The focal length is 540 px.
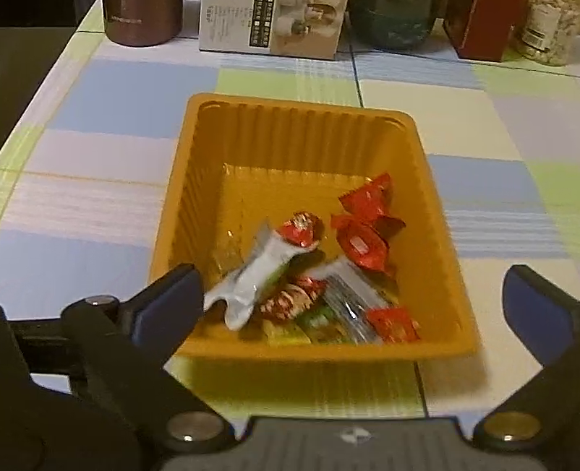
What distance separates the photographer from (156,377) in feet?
0.258

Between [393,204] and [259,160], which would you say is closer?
[393,204]

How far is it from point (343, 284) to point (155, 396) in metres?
0.343

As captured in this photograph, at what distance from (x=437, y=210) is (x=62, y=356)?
0.368 m

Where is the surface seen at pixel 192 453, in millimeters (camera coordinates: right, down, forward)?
(-13, 27, 63)

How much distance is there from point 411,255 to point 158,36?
45.7 cm

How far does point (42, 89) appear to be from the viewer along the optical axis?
58.3 centimetres

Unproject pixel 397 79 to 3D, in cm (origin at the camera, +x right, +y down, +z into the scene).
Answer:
(13.8, -20.1, 66.6)

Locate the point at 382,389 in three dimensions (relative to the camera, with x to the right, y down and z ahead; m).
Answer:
(0.064, 0.113, 0.375)

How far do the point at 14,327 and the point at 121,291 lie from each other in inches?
12.98

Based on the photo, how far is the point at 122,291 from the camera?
0.413 m

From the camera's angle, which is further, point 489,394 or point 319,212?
point 319,212

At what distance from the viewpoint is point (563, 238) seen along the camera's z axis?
486 millimetres

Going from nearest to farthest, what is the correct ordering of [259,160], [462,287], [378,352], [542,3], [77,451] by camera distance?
[77,451] → [378,352] → [462,287] → [259,160] → [542,3]

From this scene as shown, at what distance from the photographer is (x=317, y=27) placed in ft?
2.130

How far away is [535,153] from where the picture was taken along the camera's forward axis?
0.580 m

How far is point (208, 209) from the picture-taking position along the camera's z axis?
0.465 meters

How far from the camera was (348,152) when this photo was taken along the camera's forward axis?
52.1 cm

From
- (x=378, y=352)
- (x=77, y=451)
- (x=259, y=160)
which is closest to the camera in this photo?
(x=77, y=451)

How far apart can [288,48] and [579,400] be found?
662mm

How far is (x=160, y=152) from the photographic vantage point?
531mm

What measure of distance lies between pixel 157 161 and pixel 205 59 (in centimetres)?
20.5

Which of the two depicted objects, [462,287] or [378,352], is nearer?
[378,352]
